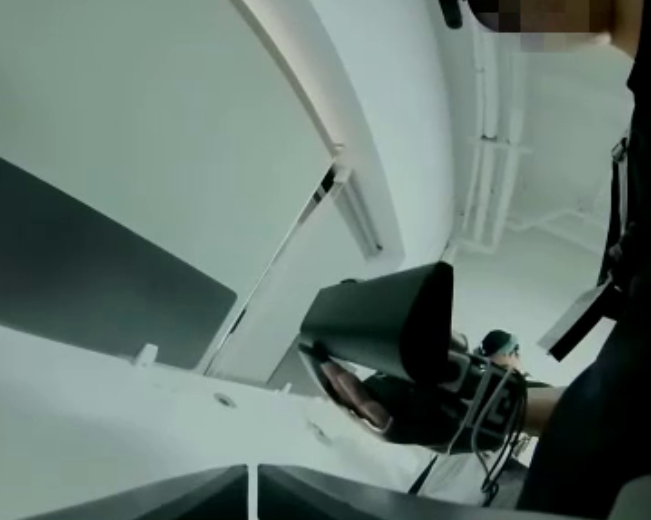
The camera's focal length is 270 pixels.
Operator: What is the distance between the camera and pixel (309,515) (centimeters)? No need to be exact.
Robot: roughly 6 centimeters
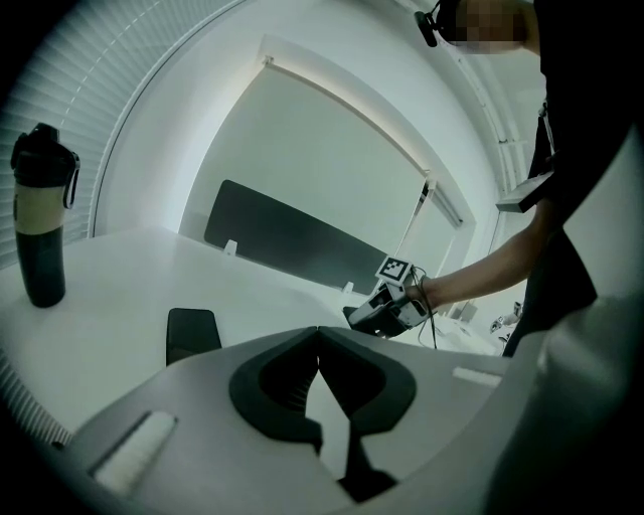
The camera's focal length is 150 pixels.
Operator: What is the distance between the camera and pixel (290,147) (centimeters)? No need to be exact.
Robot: roughly 59 centimeters
